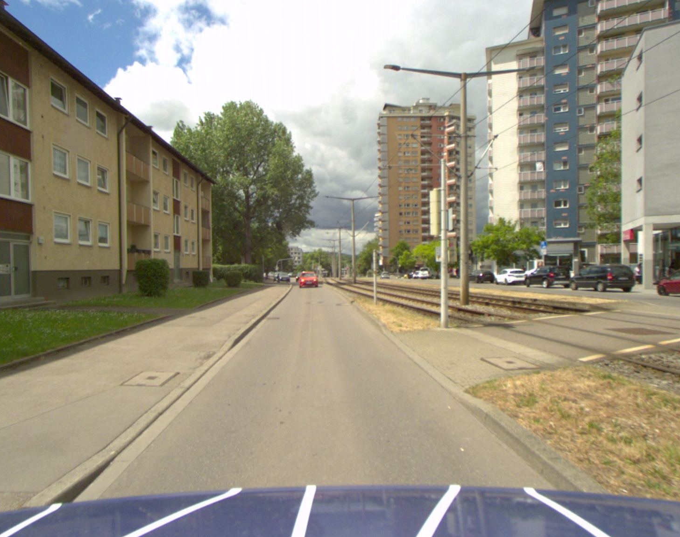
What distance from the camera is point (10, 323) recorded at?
33.5 ft

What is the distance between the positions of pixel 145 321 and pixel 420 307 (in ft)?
36.7

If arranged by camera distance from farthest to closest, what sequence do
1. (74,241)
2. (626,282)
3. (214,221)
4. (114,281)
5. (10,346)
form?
(214,221) → (626,282) → (114,281) → (74,241) → (10,346)

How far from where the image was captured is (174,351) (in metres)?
8.28

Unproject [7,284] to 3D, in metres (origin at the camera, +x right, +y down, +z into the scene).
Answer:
(-11.61, 0.57, 14.00)

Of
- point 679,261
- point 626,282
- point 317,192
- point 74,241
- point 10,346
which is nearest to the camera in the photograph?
point 10,346

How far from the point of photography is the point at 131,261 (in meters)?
23.0

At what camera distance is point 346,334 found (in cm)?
1011

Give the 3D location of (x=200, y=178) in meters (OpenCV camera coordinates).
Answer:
(-12.55, -7.93, 36.95)

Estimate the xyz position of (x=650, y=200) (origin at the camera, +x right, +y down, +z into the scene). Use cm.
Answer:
(1962, -432, 2866)

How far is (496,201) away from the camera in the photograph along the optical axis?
223 ft

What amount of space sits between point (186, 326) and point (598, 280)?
24.8 metres

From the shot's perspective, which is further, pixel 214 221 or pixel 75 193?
pixel 214 221

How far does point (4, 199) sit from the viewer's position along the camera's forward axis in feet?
45.5

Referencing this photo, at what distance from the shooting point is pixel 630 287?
1028 inches

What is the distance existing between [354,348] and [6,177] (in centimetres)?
1547

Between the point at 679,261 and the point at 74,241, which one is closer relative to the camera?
the point at 74,241

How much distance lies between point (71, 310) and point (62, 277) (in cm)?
311

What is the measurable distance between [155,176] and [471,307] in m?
21.3

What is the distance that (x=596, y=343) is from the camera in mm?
8443

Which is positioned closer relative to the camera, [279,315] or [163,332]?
[163,332]

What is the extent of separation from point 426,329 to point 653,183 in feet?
86.5

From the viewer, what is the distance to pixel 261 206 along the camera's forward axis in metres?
49.5
